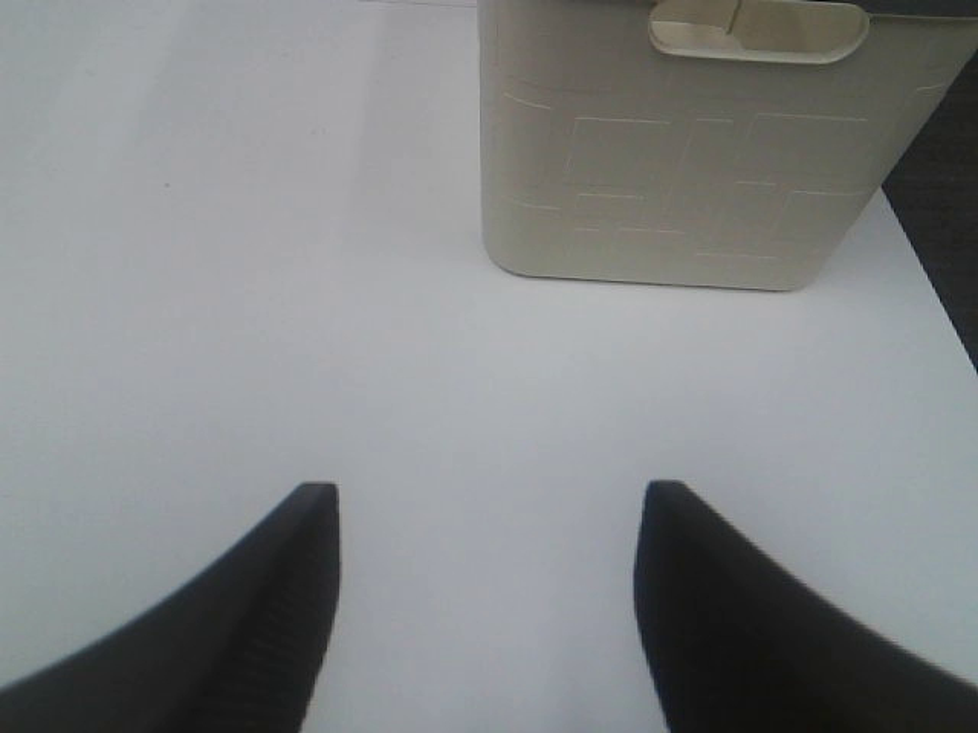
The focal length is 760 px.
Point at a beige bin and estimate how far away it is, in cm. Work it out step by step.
Pixel: (688, 145)
Edges: (480, 145), (908, 145)
Span in pixels = 908 - 480 = 428 px
Actual span ≈ 19.9 cm
Depth = focal length * actual span / span in pixels = 760 * 19.9 / 428 = 35.3 cm
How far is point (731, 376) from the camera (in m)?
0.422
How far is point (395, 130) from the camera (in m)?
0.530
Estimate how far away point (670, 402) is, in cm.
41.0
